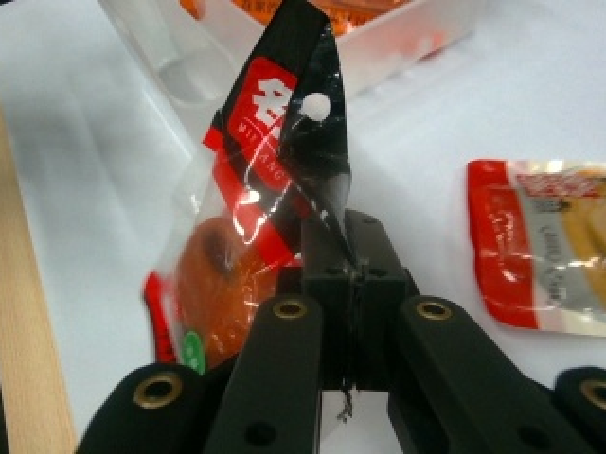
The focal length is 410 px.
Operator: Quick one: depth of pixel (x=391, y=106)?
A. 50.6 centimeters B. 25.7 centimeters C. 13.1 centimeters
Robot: B. 25.7 centimeters
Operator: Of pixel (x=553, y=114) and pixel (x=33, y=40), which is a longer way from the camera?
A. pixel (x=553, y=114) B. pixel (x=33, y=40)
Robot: B. pixel (x=33, y=40)
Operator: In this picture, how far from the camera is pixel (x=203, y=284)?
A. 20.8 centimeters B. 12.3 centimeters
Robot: B. 12.3 centimeters
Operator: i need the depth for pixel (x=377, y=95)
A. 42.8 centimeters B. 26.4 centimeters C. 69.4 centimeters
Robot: B. 26.4 centimeters
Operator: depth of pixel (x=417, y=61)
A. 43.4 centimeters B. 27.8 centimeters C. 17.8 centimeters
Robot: B. 27.8 centimeters
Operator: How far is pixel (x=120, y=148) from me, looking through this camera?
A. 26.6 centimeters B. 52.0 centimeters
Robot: A. 26.6 centimeters
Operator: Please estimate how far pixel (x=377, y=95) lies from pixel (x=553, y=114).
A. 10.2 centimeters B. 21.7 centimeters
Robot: A. 10.2 centimeters
